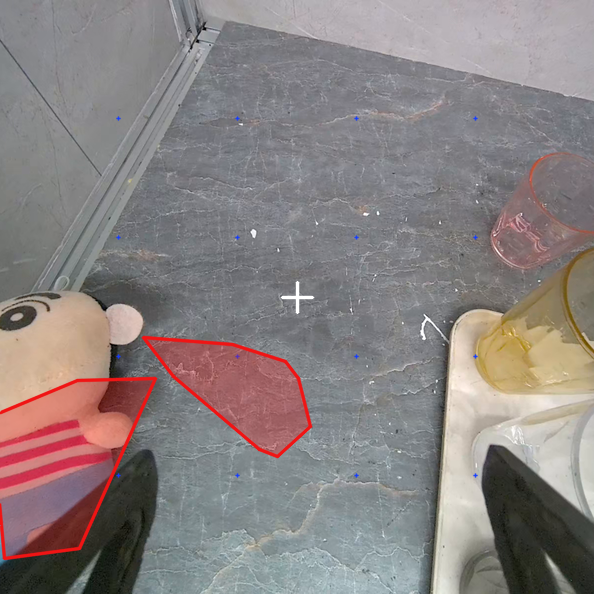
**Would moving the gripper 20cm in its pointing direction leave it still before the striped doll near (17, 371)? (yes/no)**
No

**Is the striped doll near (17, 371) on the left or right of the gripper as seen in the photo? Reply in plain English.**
To line up with the striped doll near (17, 371), the gripper must shift left.

